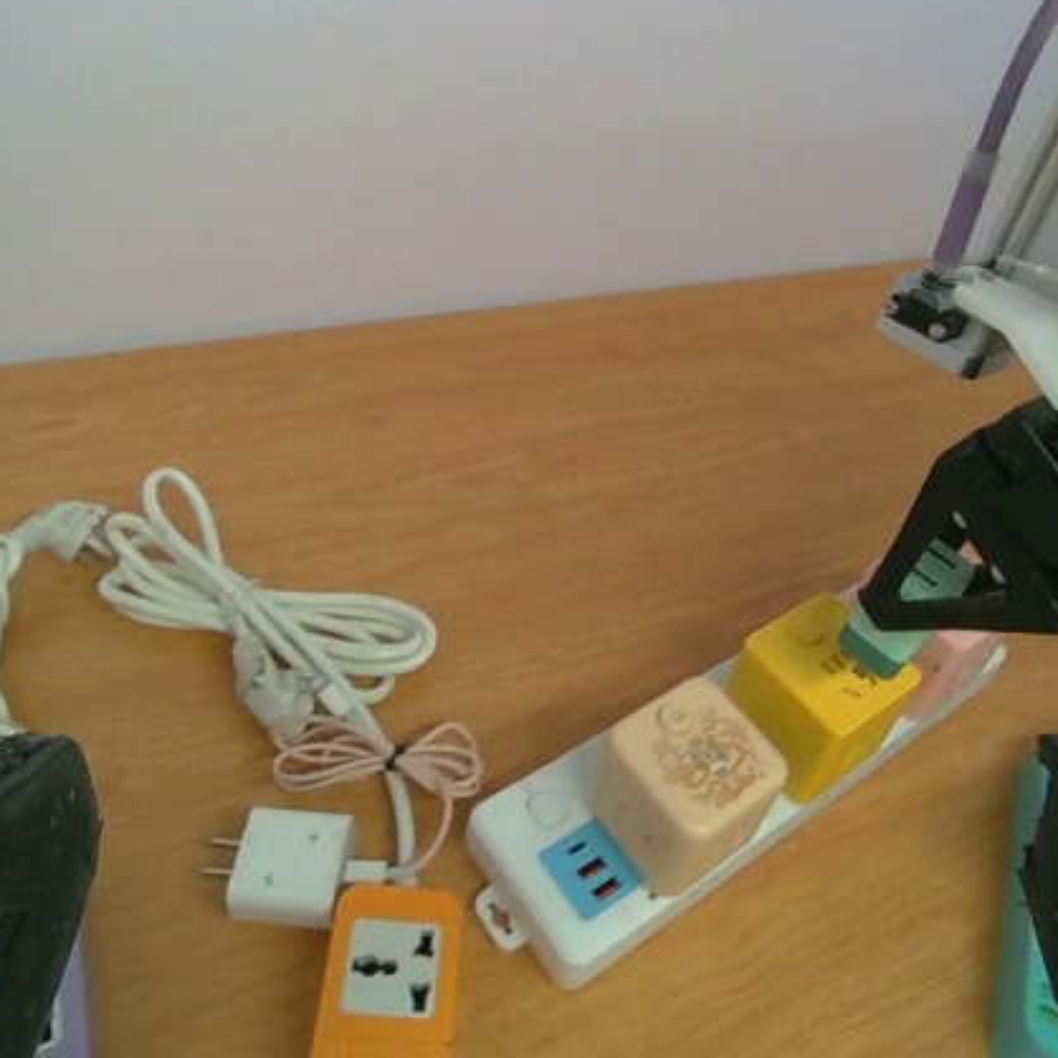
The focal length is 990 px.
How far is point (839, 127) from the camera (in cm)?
78.9
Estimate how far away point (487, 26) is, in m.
0.618
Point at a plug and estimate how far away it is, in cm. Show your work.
Pixel: (289, 869)
Opposite edges: (232, 860), (345, 874)
Apparent size = sqrt((345 - 232)^2 + (874 - 860)^2) = 114 px
Actual size ≈ 4.6 cm
Depth = focal length * actual size / apparent size = 990 * 4.6 / 114 = 39.9 cm
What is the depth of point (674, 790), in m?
0.374
